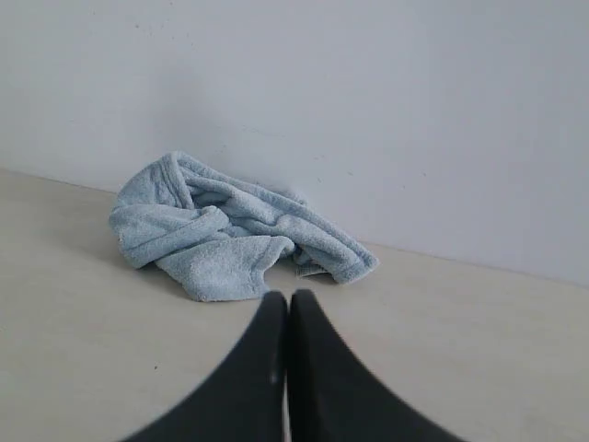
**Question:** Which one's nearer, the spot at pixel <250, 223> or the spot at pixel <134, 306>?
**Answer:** the spot at pixel <134, 306>

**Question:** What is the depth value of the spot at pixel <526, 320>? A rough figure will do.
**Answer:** 54 cm

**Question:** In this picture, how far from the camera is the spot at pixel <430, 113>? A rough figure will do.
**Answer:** 60 cm

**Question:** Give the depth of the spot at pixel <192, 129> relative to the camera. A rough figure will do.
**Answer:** 71 cm

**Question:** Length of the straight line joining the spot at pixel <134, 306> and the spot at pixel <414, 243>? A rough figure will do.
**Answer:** 40 cm

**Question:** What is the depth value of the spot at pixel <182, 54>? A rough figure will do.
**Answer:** 67 cm

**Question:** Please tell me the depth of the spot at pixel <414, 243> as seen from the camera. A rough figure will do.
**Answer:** 68 cm

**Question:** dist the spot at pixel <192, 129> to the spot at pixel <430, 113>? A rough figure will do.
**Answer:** 35 cm

